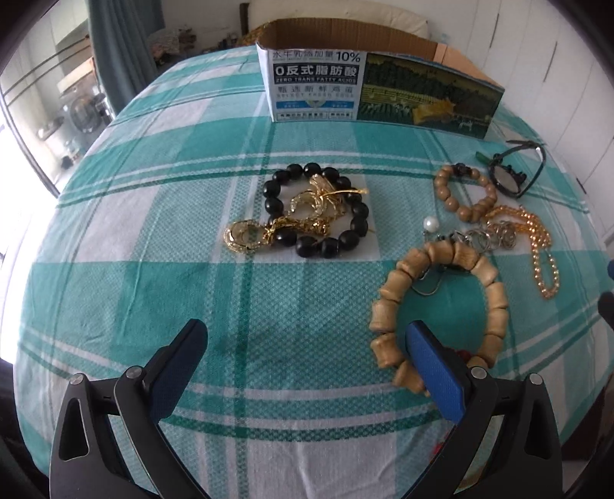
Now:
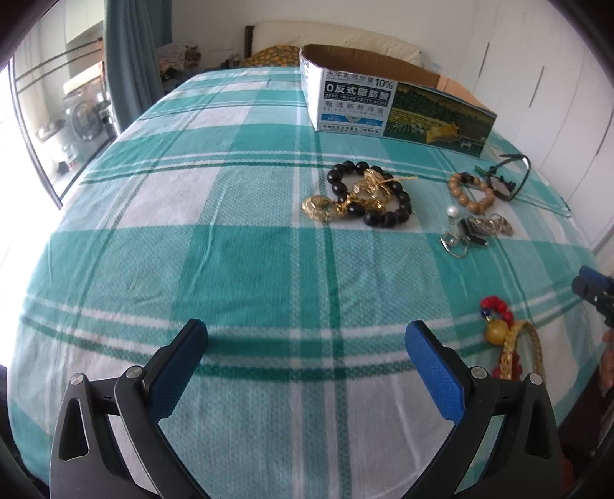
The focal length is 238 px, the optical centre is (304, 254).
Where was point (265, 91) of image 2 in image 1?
[236, 76]
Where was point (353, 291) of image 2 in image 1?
[264, 347]
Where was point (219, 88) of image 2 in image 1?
[191, 78]
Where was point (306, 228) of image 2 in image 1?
[225, 264]
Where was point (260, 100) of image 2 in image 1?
[226, 89]
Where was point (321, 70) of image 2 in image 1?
[266, 52]
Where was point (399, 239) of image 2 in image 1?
[340, 274]
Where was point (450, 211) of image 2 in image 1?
[427, 224]
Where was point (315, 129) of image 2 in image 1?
[272, 119]
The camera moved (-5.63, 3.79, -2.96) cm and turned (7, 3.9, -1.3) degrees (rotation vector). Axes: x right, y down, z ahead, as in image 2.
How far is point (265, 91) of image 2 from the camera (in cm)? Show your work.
Same point in image 1: (236, 76)
Lens distortion: too large to triangulate
Estimated depth ≈ 34.9 cm
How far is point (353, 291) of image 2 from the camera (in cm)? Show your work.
Same point in image 1: (264, 347)
Lens distortion: too large to triangulate
Estimated depth ≈ 13.3 cm
